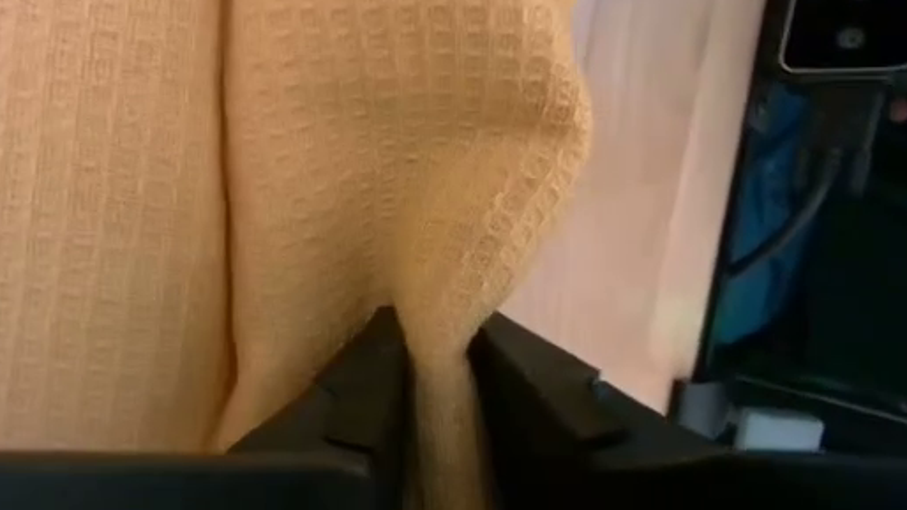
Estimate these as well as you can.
The cloth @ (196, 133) is located 0.058 meters from the end effector's fingertips.
